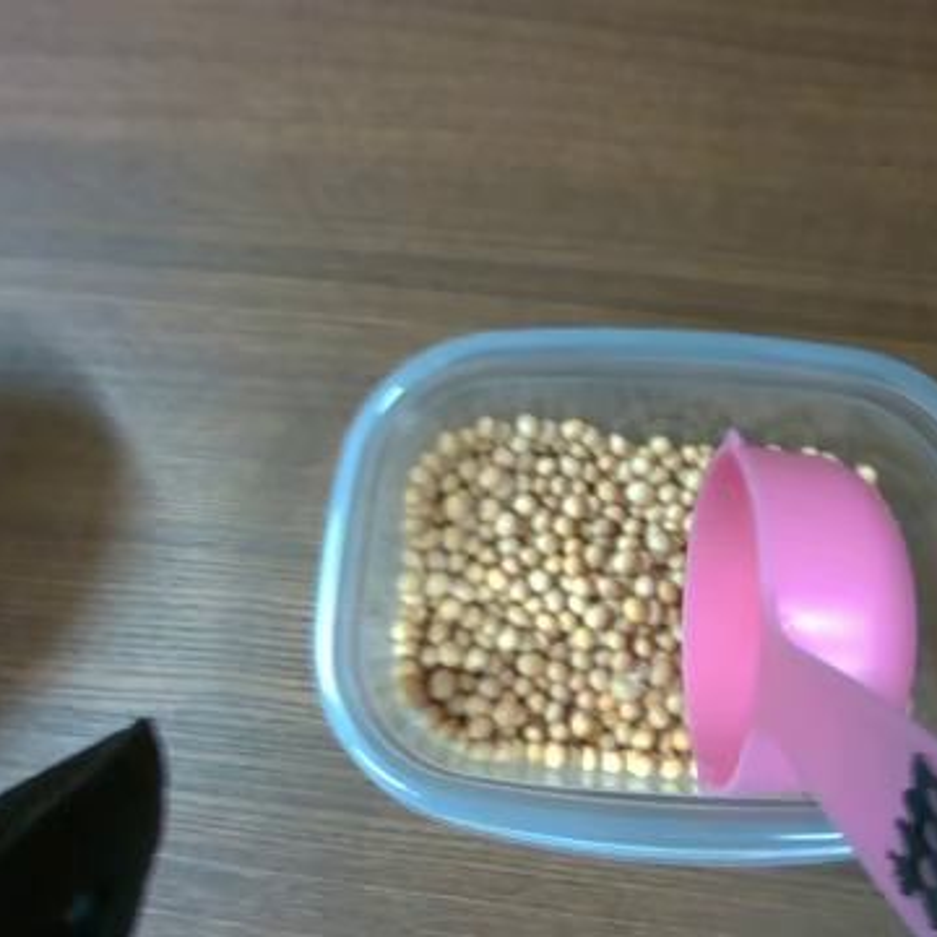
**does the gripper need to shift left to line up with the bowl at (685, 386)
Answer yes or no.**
no

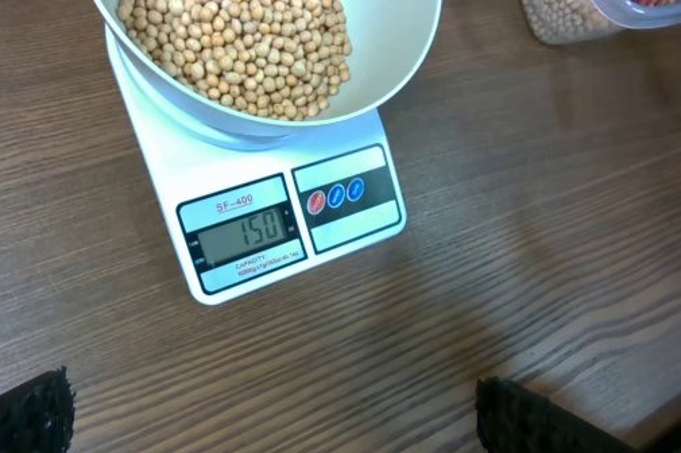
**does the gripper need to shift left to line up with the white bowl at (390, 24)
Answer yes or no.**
no

